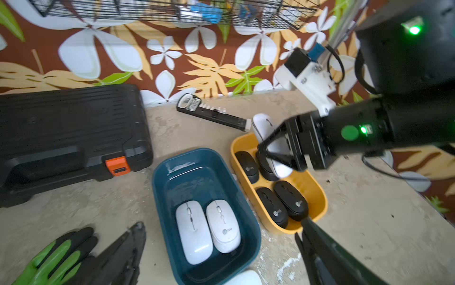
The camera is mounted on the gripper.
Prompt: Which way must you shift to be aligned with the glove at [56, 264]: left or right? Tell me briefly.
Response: The glove at [56, 264] lies to the gripper's left.

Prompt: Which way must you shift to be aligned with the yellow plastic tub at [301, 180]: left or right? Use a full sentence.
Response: The yellow plastic tub at [301, 180] lies to the gripper's right.

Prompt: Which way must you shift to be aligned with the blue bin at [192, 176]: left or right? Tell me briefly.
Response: The blue bin at [192, 176] lies to the gripper's left.

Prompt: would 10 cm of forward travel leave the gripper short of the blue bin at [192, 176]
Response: yes

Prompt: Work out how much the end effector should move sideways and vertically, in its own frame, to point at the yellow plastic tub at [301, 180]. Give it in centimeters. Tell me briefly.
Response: Go 20.1 cm right and 19.5 cm down.

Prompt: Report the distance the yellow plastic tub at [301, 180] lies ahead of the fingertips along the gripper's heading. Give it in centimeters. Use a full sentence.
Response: Moving straight along its axis, the tool tip reaches the level of the yellow plastic tub at [301, 180] after 27.2 cm.

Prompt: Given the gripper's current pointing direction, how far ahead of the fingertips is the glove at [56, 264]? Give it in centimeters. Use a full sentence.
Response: The gripper's remaining advance to be level with the glove at [56, 264] is 8.5 cm.

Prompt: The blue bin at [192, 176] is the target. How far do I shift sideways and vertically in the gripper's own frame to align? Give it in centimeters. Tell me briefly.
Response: Move the gripper 8.8 cm left and 17.8 cm down.

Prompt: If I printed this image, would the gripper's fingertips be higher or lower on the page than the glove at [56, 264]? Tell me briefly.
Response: In the image, the gripper's fingertips appear higher than the glove at [56, 264].

